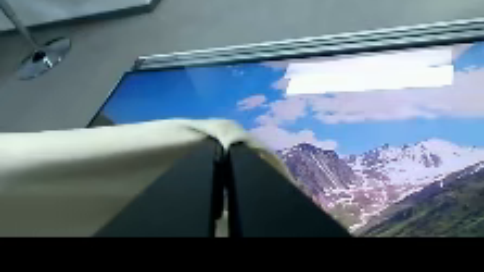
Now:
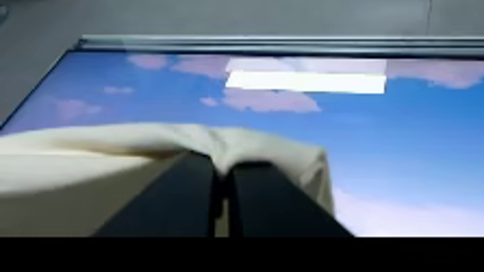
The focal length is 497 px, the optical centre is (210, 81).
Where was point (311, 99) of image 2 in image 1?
[374, 95]
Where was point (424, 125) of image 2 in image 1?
out of view
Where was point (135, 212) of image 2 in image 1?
on the gripper
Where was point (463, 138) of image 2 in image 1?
out of view
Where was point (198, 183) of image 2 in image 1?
on the gripper
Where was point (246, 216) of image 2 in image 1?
on the gripper
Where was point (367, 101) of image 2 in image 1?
[435, 91]
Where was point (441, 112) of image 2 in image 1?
out of view
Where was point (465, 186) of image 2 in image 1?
out of view
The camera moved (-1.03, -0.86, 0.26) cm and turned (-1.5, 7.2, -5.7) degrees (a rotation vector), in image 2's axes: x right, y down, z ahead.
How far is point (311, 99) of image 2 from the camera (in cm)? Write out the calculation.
Same point in image 1: (374, 95)
Lens distortion: small
With the camera's turn undone = (374, 95) rotated by (1.5, -7.2, 5.7) degrees = (306, 94)
Parallax in x = 306 - 311 = -5 px, too small to triangulate
Depth by eye: about 106.1 cm
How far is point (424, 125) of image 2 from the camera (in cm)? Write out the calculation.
Same point in image 1: out of view, so can't triangulate
Depth by eye: about 93.0 cm
